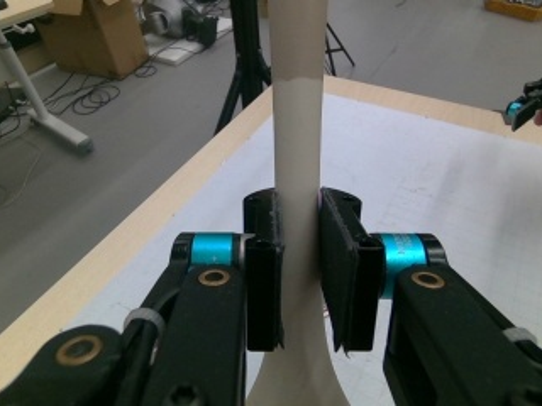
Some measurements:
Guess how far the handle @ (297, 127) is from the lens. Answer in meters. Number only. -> 0.094
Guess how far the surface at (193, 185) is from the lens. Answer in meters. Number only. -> 0.568
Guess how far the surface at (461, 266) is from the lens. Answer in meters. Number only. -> 0.447
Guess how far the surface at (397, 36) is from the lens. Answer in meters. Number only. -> 2.408
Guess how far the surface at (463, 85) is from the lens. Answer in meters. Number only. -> 1.953
